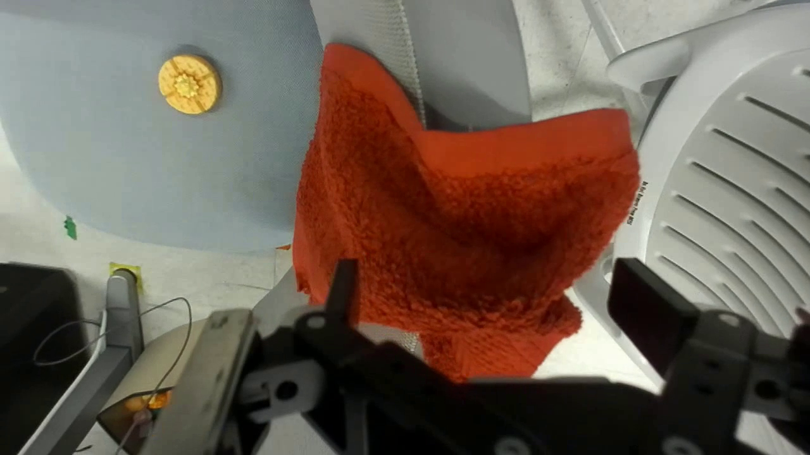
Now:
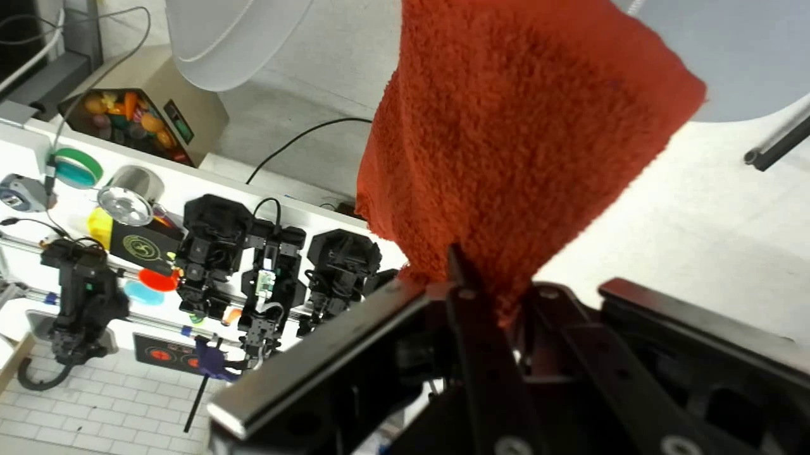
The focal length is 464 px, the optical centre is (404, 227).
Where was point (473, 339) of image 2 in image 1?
on the gripper
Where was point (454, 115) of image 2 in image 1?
moved
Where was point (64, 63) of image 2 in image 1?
[105, 363]
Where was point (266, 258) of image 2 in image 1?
out of view
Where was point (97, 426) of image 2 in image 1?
out of view
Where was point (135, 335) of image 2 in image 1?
out of view
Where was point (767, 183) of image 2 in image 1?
out of view
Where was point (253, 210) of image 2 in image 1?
out of view
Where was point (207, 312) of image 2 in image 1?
out of view
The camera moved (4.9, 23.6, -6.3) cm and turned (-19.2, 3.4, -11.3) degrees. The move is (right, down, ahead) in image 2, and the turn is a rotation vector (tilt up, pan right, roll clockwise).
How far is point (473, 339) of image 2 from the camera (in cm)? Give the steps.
Same point in image 1: it moves with the camera, so can't triangulate
Depth ≈ 9.8 cm
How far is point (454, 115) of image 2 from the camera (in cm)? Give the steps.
Same point in image 1: it moved, so can't triangulate
Depth ≈ 14.3 cm
